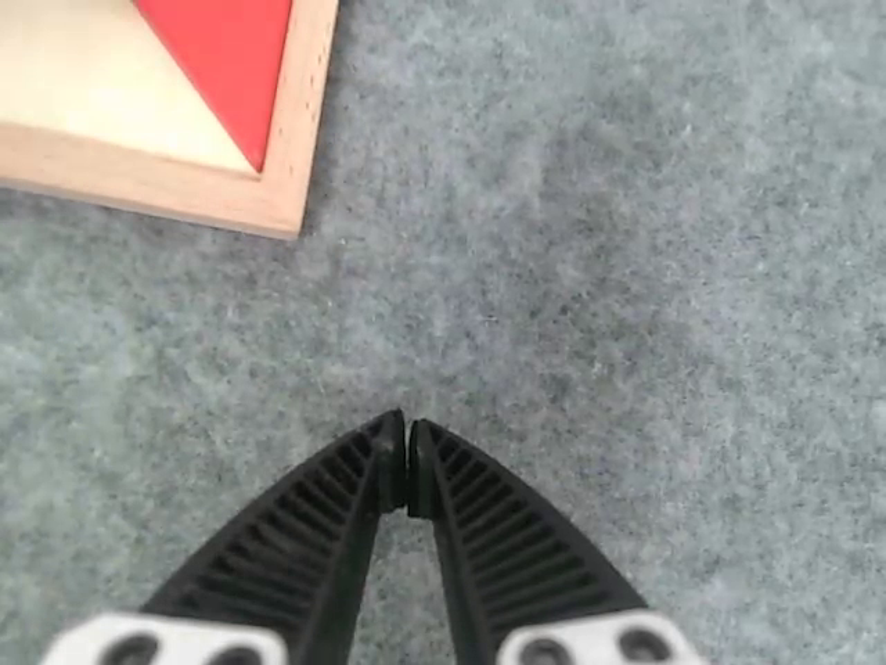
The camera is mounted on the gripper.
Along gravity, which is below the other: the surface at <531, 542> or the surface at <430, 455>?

The surface at <430, 455>.

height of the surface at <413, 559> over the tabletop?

0.0cm.

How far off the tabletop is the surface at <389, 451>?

2.5cm.

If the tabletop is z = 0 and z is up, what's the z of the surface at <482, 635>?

6.5cm.

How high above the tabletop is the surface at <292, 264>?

0.0cm.

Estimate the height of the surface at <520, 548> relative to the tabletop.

5.1cm.

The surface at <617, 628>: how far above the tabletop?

7.2cm.

